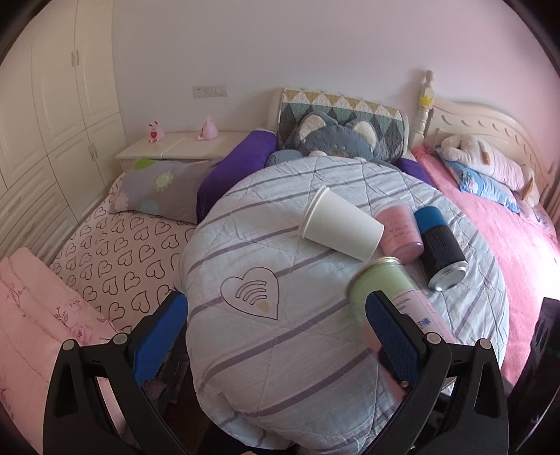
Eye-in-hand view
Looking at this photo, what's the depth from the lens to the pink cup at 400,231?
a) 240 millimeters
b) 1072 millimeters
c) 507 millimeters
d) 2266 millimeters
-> a
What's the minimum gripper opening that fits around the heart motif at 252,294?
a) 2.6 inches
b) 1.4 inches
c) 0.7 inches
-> a
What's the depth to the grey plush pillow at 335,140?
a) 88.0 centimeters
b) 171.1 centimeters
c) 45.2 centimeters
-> a
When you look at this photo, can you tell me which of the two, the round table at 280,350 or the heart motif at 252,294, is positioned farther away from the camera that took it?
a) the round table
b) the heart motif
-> b
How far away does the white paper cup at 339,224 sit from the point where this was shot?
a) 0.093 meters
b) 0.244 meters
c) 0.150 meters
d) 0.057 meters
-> b
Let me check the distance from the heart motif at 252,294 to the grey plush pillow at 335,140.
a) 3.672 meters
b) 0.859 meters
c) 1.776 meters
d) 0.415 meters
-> b
